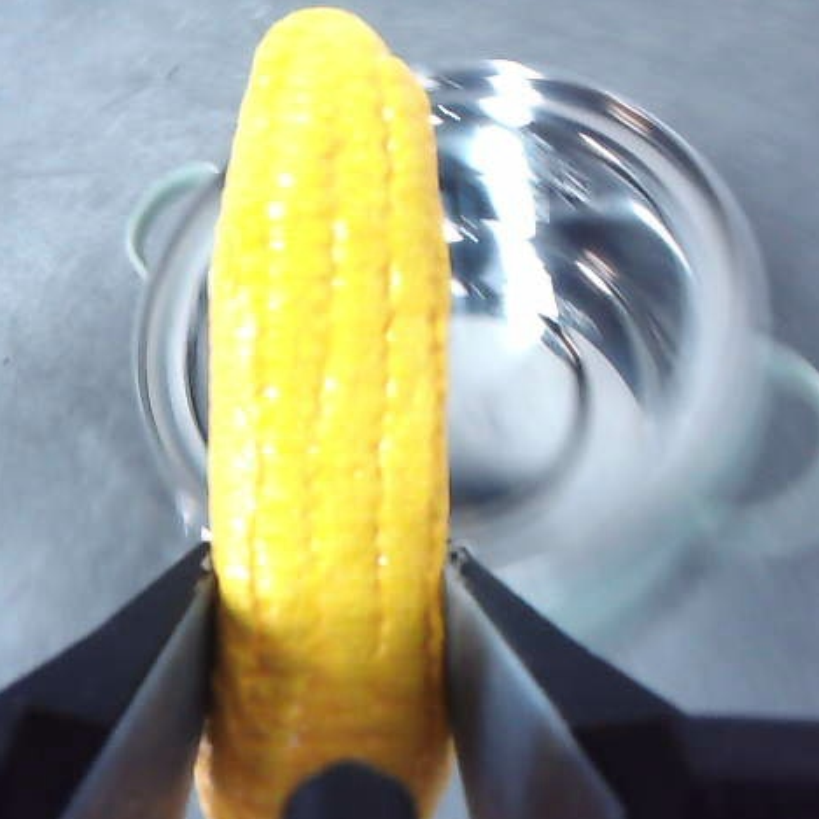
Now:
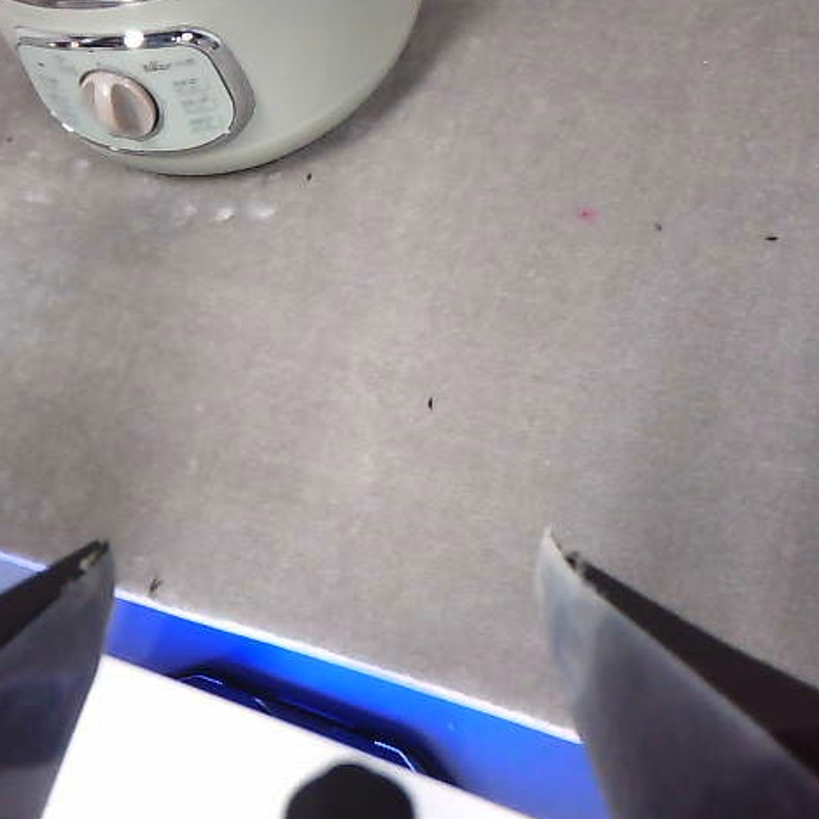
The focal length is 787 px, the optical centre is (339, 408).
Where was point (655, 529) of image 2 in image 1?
out of view
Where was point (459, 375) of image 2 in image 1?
out of view
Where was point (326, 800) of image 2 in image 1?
out of view
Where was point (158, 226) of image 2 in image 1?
hidden
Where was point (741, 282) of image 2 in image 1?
out of view
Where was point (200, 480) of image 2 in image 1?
out of view
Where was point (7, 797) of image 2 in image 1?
on the gripper
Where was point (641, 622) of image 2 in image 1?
on the gripper
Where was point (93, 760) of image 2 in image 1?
out of view
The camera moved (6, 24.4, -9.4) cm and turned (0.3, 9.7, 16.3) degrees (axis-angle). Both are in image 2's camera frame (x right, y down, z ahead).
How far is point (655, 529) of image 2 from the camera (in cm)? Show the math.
Same point in image 1: out of view, so can't triangulate
Depth by eye ≈ 34.6 cm
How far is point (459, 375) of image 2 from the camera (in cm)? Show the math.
Same point in image 1: out of view, so can't triangulate
Depth by eye ≈ 39.5 cm
